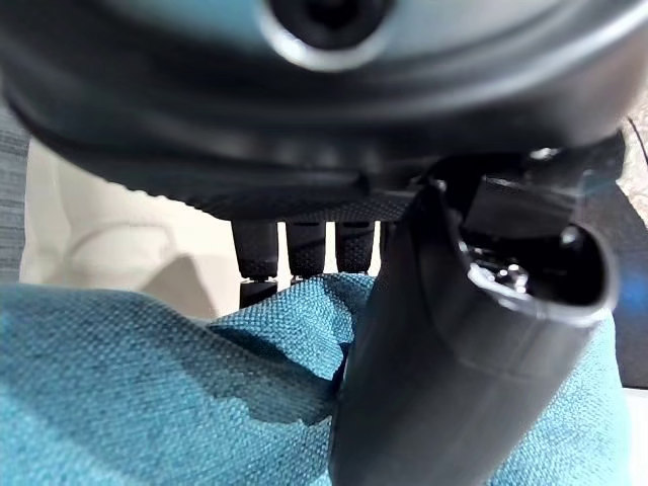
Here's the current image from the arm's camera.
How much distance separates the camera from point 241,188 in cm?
6.7
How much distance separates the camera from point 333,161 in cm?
6.1
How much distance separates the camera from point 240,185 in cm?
6.4
